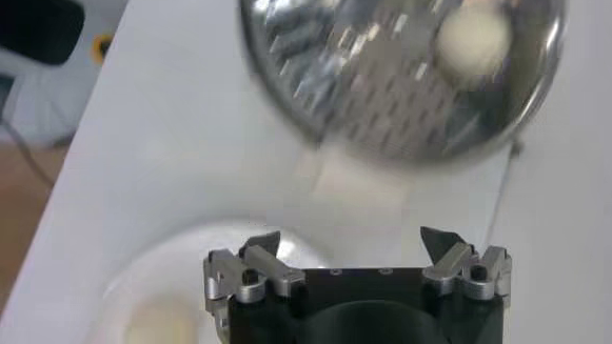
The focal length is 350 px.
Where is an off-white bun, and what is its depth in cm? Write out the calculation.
Position in the image: (475, 33)
Edge pixels: (436, 42), (511, 42)
Size in pixels = 511 - 436 = 75 px
Real size ≈ 7.3 cm
Distance from the camera = focal length * real size / size in pixels = 350 * 7.3 / 75 = 34.1 cm
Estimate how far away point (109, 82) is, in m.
0.403
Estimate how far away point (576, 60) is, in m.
0.586
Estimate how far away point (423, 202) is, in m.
0.520
